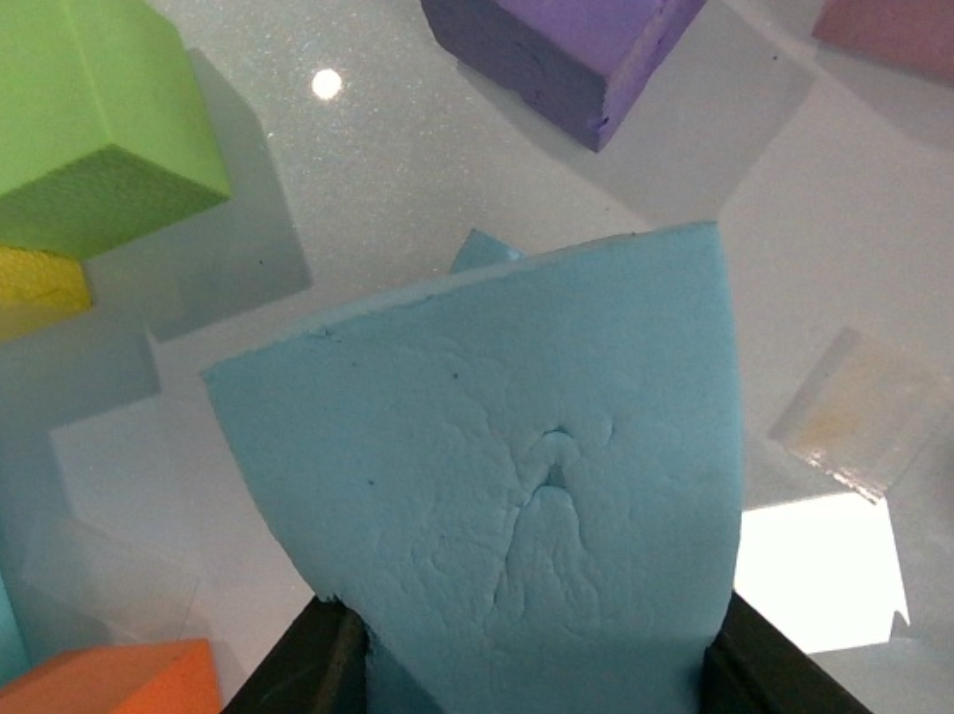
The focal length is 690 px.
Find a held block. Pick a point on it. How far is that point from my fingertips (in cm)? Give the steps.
Where the fingertips would meet: at (507, 564), depth ≈ 10.2 cm
Held block: at (518, 495), depth ≈ 8.1 cm
Ahead = object depth - fingertip depth = 8.1 - 10.2 = -2.1 cm
Right of the fingertips ≈ -0.1 cm
Down from the fingertips ≈ -1.3 cm
Total distance = √(ahead² + right² + down²) = √((-2.1)² + (-0.1)² + (-1.3)²) = 2.5 cm
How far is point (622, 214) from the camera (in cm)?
21.0
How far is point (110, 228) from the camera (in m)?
0.217
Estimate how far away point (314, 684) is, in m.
0.071
